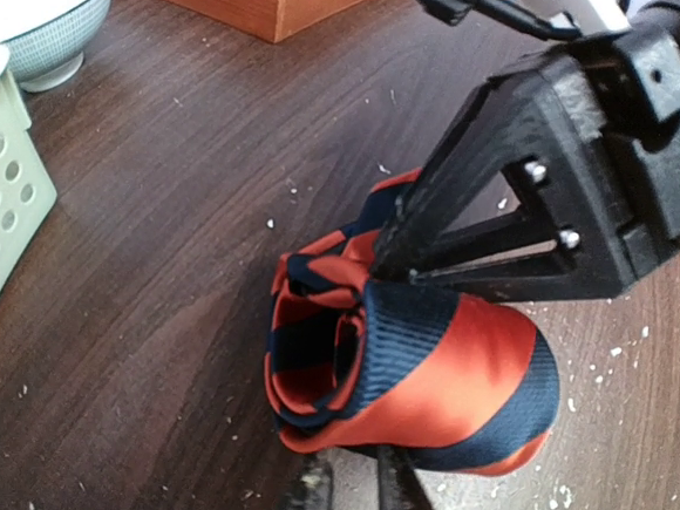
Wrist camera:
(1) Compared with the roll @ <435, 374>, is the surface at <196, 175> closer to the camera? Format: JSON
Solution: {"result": false}
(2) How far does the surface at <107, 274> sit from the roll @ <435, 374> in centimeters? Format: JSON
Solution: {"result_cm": 14.0}
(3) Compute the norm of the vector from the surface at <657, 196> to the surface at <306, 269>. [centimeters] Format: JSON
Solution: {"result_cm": 9.6}
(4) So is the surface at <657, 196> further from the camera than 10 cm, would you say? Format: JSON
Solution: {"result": false}
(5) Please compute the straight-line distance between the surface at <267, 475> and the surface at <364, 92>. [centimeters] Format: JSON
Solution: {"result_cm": 21.1}
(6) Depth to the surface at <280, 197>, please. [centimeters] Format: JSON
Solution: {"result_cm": 18.1}
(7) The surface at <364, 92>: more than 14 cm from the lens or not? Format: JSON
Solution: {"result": true}
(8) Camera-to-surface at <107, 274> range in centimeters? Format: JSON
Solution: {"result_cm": 14.8}
